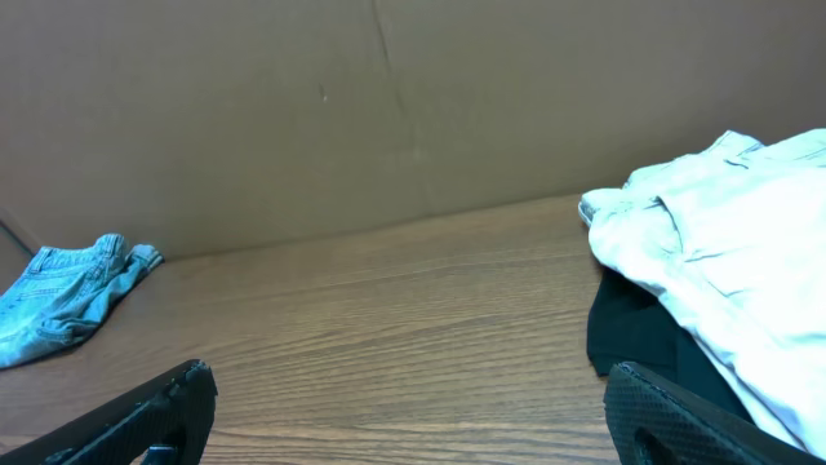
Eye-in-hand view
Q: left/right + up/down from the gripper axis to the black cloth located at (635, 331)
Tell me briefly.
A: It's 17.3 cm right and 13.2 cm down.
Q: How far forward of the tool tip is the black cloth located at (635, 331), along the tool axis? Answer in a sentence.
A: Along where the gripper points, the separation between its tips and the black cloth is 18.8 cm.
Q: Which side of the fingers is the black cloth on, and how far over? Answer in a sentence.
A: I need to move sideways to line up with the black cloth, and the move is 17.3 cm right.
